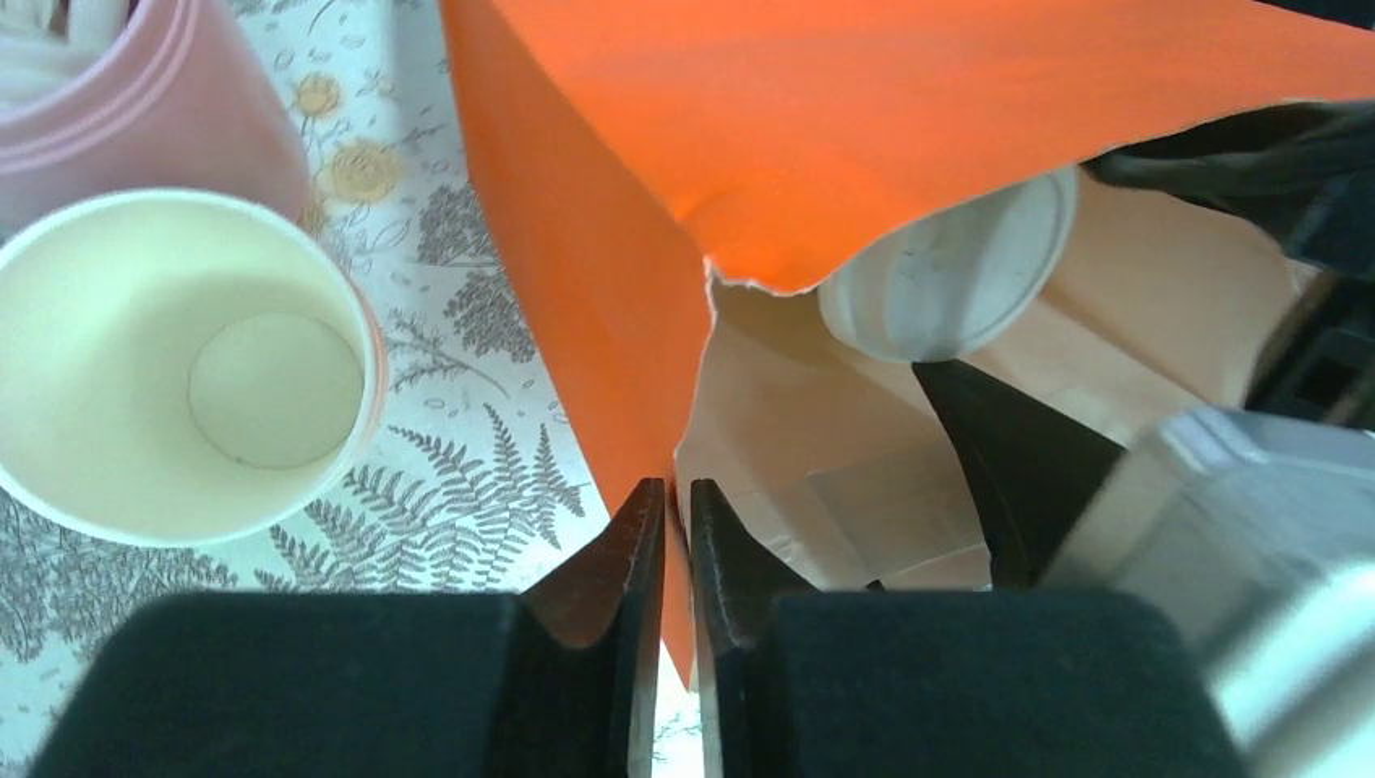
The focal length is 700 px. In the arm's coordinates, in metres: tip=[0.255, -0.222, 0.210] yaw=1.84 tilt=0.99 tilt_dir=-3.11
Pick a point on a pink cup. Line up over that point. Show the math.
Pink cup: at (169, 117)
Going straight down, the gripper lands at: (547, 464)
Error right in the image ≈ -0.122 m
Error up in the image ≈ 0.097 m
Image right, in the arm's axes = (cos(yaw), sin(yaw)) = (cos(1.84), sin(1.84)) = (-0.266, 0.964)
Image up, in the arm's axes = (-sin(yaw), cos(yaw)) = (-0.964, -0.266)
Move = error right * image right + error up * image up = -0.122 * (-0.266, 0.964) + 0.097 * (-0.964, -0.266) = (-0.061, -0.143) m
Goal = tip + move = (0.255, -0.222) + (-0.061, -0.143) = (0.194, -0.365) m
Length of the move = sqrt((-0.061)^2 + (-0.143)^2) = 0.155 m
Lined up before moving (within 0.02 m)? 0.155 >= 0.02, so no
